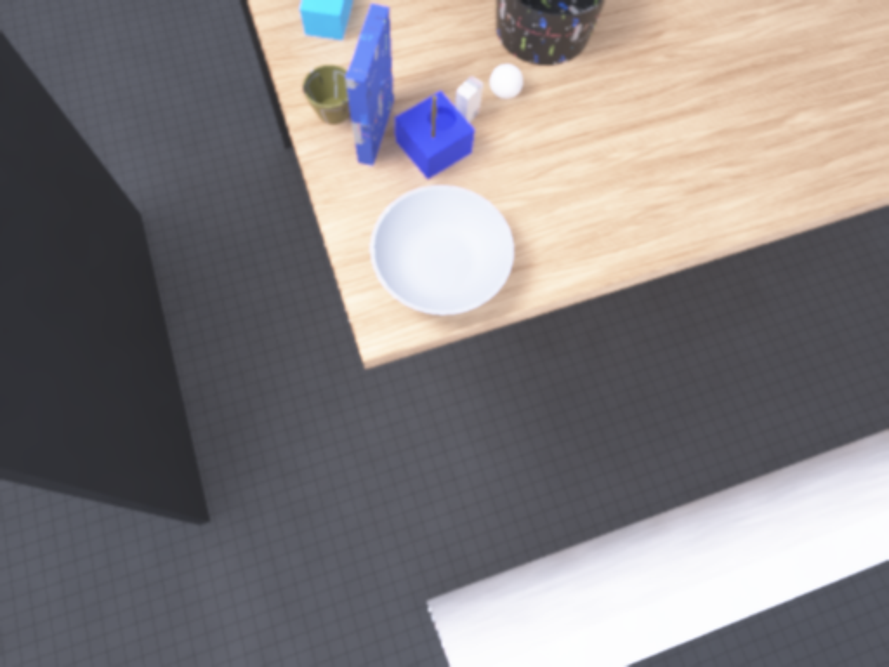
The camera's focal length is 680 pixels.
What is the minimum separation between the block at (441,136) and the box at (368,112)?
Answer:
roughly 1.7 cm
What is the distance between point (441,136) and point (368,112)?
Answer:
roughly 9.6 cm
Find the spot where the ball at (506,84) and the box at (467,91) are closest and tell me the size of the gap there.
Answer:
roughly 2.7 cm
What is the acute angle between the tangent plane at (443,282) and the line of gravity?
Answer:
roughly 90°
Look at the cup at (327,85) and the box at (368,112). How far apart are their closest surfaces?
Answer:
roughly 1.8 cm
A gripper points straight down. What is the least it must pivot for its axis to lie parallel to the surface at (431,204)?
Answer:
roughly 39°
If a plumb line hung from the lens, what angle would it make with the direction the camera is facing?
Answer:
roughly 20°
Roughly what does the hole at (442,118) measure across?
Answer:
roughly 3.3 cm
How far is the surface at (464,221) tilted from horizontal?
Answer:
roughly 40°
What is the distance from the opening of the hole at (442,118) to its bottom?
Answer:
roughly 1.3 cm
